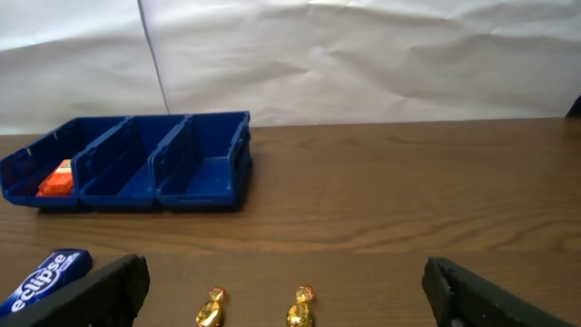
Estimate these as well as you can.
- Suppose the gold candies seen at [211, 312] and the orange candy seen at [55, 178] switched positions. On which side of the gold candies seen at [211, 312] would the orange candy seen at [55, 178] then be, left or right?
- Right.
- To blur out the orange candy seen at [55, 178] for privacy, which half of the image can stay sharp, left or right?
- Right.
